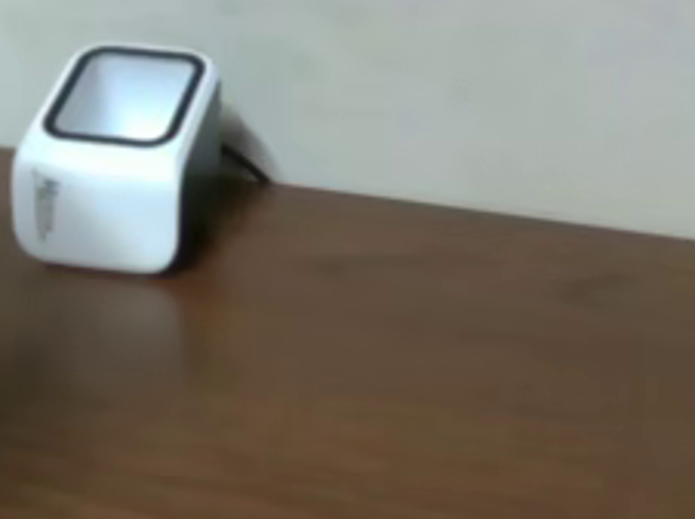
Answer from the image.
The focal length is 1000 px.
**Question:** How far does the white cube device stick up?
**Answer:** 8.4 cm

